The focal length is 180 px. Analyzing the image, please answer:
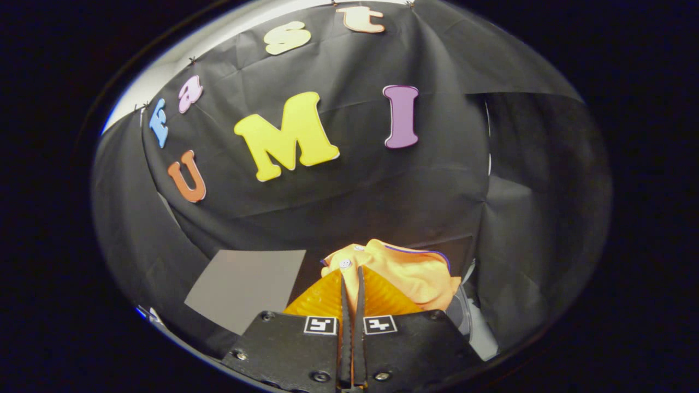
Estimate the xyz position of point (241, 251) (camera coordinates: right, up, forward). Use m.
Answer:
(-0.364, -0.196, 0.454)

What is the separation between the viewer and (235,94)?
44.1 cm

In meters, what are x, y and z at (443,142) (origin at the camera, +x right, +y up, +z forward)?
(0.338, 0.247, 0.574)

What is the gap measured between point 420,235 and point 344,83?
856 mm

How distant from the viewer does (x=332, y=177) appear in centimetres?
68.0

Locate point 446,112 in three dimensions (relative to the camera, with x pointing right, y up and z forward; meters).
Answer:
(0.337, 0.365, 0.503)

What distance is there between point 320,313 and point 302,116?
0.64m

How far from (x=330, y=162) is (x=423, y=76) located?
0.53m

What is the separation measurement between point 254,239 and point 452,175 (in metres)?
1.05

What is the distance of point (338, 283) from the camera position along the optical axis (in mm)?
109

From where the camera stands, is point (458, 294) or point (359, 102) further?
point (359, 102)

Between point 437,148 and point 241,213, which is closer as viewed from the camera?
point 437,148

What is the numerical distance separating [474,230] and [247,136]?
1.09 m

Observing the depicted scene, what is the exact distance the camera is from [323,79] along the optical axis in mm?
463

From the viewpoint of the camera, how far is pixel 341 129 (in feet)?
1.88

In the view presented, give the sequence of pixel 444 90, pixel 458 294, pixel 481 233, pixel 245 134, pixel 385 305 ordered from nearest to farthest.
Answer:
pixel 385 305 < pixel 458 294 < pixel 444 90 < pixel 245 134 < pixel 481 233

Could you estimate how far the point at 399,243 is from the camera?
911mm

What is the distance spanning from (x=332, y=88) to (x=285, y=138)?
270mm

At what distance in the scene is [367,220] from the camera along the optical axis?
0.82 meters

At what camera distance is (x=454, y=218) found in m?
0.74

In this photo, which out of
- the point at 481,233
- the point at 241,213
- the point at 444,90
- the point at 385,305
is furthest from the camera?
the point at 241,213

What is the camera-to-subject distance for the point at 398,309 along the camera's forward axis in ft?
0.25

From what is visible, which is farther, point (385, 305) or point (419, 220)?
point (419, 220)
